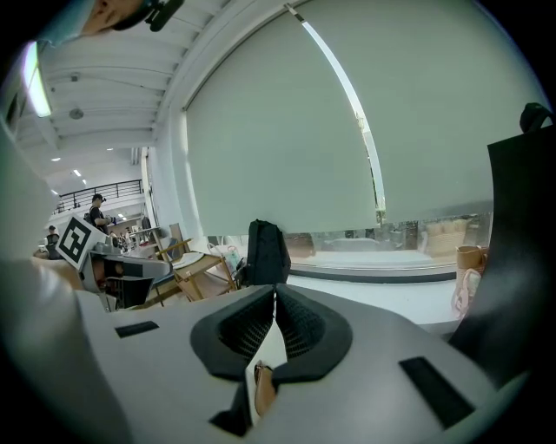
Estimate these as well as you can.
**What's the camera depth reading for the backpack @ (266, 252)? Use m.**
0.835 metres.

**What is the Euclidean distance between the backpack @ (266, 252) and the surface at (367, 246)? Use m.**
0.871 metres.

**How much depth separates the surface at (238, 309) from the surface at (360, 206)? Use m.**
0.518 metres.

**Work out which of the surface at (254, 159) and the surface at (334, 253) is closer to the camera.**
The surface at (254, 159).

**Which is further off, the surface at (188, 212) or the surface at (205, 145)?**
The surface at (188, 212).

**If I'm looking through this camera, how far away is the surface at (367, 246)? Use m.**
1.005 metres.

